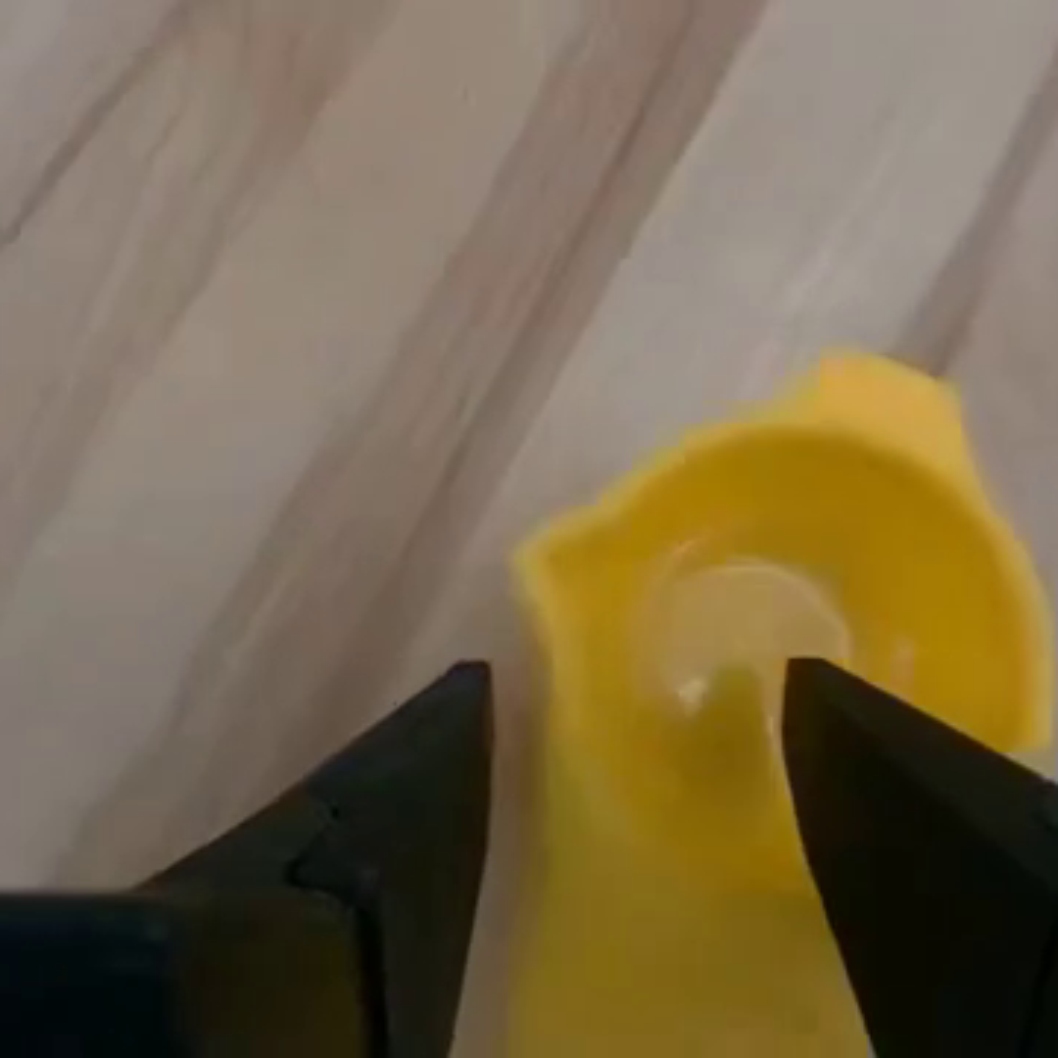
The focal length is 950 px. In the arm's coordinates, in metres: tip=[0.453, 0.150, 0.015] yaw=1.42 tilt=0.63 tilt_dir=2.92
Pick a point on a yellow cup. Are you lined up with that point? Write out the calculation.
Yellow cup: pixel (803, 539)
Spot straight below the gripper: (630, 697)
Gap right in the image ≈ 0.021 m
Gap up in the image ≈ 0.018 m
Image right, in the arm's axes = (cos(yaw), sin(yaw)) = (cos(1.42), sin(1.42)) = (0.150, 0.989)
Image up, in the arm's axes = (-sin(yaw), cos(yaw)) = (-0.989, 0.150)
Move = gap right × image right + gap up × image up = 0.021 × (0.150, 0.989) + 0.018 × (-0.989, 0.150) = (-0.015, 0.023) m
Goal = tip + move = (0.453, 0.150) + (-0.015, 0.023) = (0.438, 0.173) m
Distance to move = √((-0.015)² + 0.023²) = 0.027 m
Lined up (within 0.02 m)? 0.027 ≥ 0.02, so no
